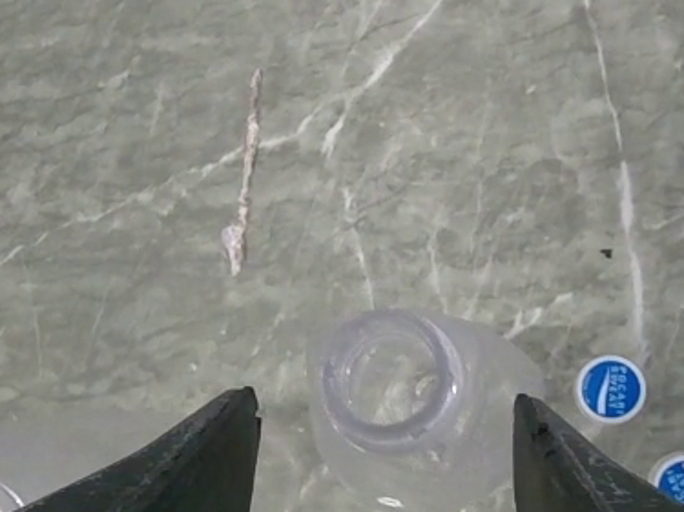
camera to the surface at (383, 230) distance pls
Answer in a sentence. The surface at (383, 230) sits 38.0 cm from the camera.
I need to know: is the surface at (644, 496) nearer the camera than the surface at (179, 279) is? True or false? true
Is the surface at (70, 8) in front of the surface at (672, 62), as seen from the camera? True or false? false
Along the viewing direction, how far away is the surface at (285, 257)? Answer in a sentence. The image puts the surface at (285, 257) at a depth of 39.0 cm.
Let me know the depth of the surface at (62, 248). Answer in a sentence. Looking through the camera, the surface at (62, 248) is about 42.2 cm away.
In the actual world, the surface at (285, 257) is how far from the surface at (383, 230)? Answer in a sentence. The real-world distance between the surface at (285, 257) and the surface at (383, 230) is approximately 5.0 cm.
